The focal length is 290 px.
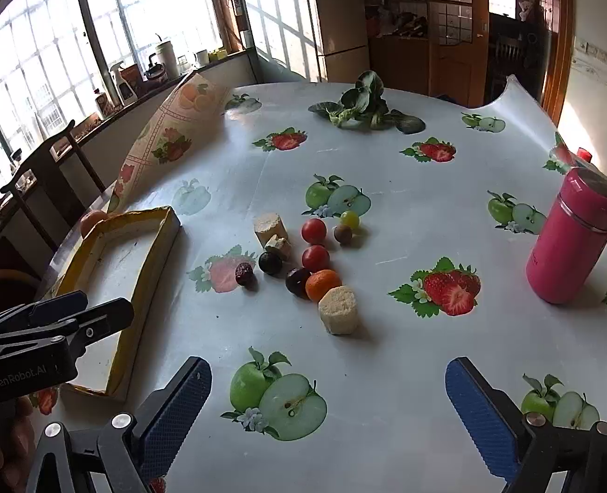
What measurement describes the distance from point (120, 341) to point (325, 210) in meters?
0.301

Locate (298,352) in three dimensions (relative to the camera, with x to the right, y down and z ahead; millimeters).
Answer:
(-5, 96, 249)

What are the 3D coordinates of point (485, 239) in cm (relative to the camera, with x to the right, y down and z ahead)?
(21.4, -1.3, 29.0)

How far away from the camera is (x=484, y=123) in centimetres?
45.5

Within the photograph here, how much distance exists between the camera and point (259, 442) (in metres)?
0.191

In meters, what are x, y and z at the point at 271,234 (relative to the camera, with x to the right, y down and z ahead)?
(-0.038, -0.014, 0.344)

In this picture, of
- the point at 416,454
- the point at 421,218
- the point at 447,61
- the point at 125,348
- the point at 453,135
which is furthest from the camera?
the point at 447,61

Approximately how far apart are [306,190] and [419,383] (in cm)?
29.6

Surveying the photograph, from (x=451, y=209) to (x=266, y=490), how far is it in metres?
0.369

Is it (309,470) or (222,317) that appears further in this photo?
(222,317)

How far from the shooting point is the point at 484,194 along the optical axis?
340 millimetres

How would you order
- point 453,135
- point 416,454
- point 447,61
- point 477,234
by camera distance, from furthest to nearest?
point 447,61, point 453,135, point 477,234, point 416,454

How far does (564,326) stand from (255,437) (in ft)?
1.024

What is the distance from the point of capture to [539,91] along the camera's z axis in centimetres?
174.0

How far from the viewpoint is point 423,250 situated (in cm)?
30.2

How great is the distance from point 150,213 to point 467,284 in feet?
1.506

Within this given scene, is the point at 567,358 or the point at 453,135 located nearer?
the point at 567,358

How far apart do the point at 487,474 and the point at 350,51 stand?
1943 millimetres

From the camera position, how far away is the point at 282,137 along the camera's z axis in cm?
49.1

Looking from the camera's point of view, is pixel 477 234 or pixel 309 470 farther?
pixel 477 234

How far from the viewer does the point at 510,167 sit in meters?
0.363

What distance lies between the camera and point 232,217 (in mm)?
414

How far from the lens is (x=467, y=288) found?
253 mm
